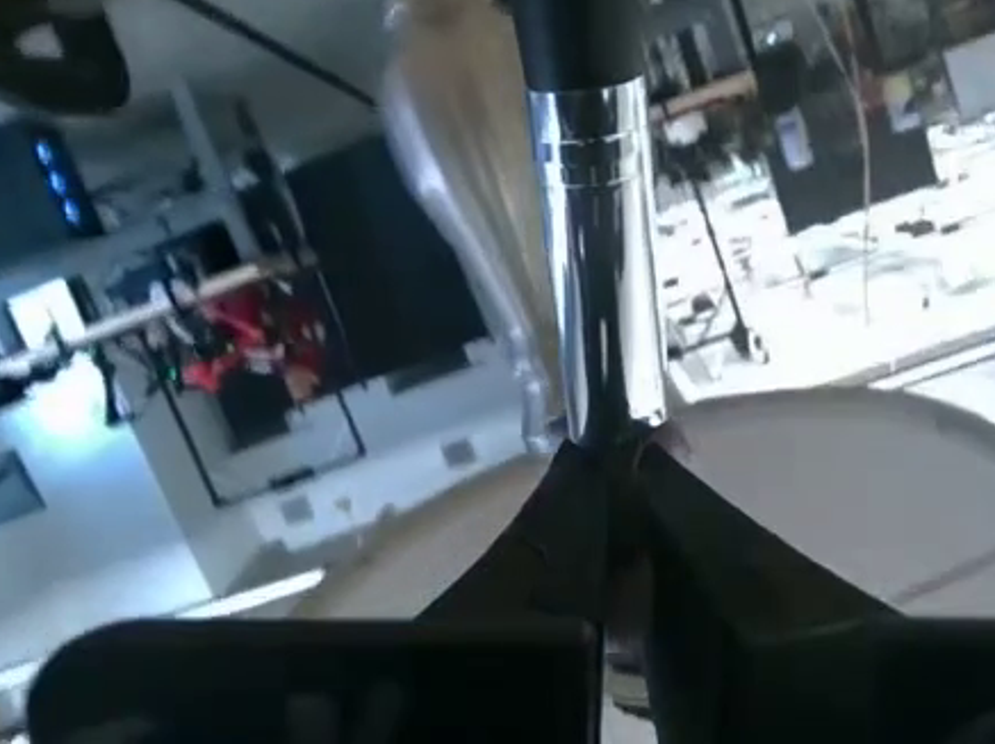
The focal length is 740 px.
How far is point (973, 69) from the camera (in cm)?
352.0
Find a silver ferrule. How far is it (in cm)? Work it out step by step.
Position in the image: (588, 121)
Opposite edges: (587, 91), (614, 438)
Size in pixels = √((614 − 587)² + (438 − 91)²) = 348 px
Real size ≈ 4.5 cm
Distance = focal length × real size ÷ size in pixels = 740 × 4.5 ÷ 348 = 9.6 cm
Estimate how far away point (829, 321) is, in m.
3.716
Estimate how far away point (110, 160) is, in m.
3.378
